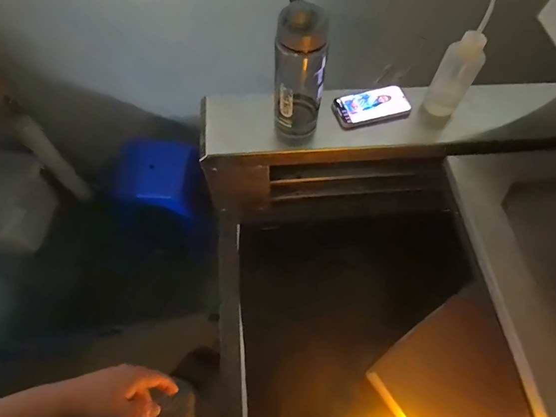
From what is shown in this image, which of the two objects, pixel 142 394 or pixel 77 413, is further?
pixel 142 394

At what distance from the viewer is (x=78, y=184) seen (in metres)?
1.752

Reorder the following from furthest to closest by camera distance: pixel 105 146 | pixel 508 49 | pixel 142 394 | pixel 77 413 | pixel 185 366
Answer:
pixel 105 146, pixel 185 366, pixel 508 49, pixel 142 394, pixel 77 413

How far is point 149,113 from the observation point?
1773 mm

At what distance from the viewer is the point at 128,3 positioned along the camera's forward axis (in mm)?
1490

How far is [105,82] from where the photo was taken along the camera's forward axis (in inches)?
64.54

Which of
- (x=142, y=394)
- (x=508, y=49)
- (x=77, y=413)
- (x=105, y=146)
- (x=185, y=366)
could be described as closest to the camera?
(x=77, y=413)

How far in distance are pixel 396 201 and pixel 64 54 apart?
55.67 inches

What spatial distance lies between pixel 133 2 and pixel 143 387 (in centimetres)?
150.8

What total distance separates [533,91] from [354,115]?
0.514 meters

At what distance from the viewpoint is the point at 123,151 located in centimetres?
179.2

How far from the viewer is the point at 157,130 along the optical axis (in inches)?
70.67

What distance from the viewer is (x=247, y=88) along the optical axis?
1.877 metres

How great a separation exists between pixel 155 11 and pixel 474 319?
1.612 metres

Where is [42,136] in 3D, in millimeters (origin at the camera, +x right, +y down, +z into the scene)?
(-948, -292, 1529)

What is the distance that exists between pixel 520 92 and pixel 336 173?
54.4 centimetres

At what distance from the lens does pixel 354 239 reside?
108.4 cm

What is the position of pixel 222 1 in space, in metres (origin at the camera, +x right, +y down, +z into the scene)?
(-0.242, -0.918, 1.636)

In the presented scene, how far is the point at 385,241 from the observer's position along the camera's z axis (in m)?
1.058

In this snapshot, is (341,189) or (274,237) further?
(274,237)

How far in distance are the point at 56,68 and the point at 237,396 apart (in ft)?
4.739

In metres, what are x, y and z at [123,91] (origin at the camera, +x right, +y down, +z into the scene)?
(-0.692, -0.531, 1.690)

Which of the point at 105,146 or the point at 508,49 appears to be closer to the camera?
the point at 508,49
